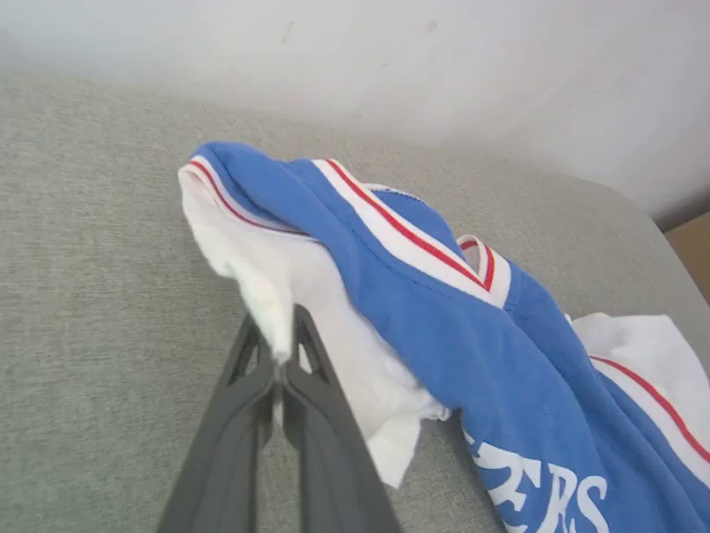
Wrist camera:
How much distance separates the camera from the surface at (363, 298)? Somewhere near 18.2 cm.
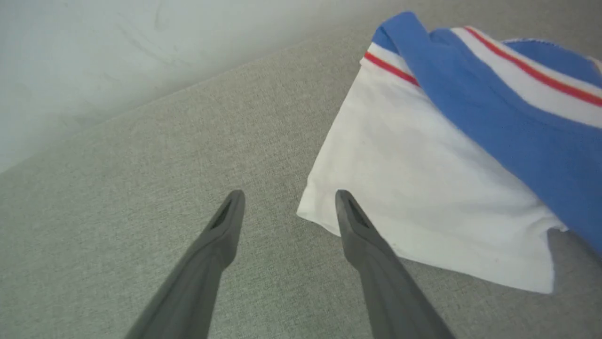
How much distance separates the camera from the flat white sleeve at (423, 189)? Somewhere near 15.1 cm.
